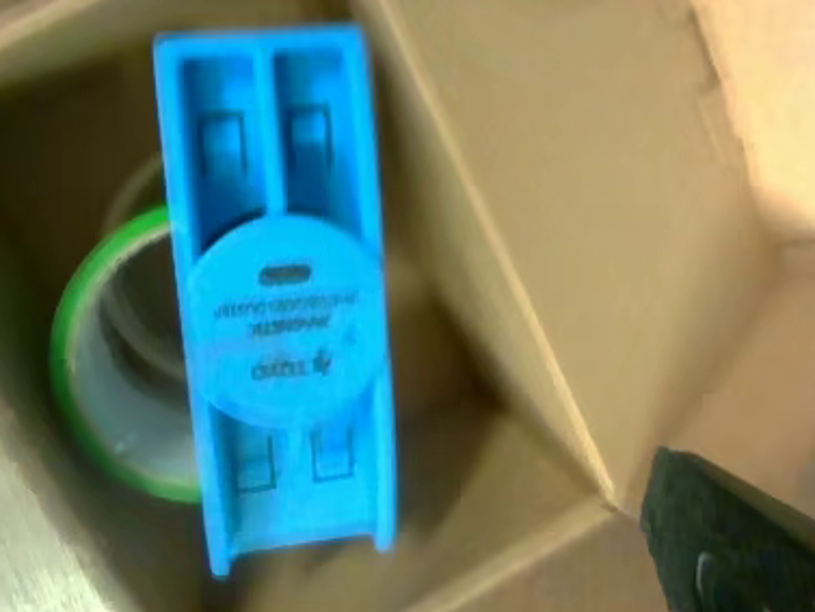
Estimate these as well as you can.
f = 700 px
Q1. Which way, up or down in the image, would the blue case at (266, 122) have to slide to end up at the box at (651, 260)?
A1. down

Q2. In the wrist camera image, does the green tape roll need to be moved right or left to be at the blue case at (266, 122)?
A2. right

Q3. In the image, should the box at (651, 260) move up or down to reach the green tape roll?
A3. down

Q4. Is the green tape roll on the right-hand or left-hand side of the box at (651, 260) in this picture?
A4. left

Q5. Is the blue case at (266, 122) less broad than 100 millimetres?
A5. yes

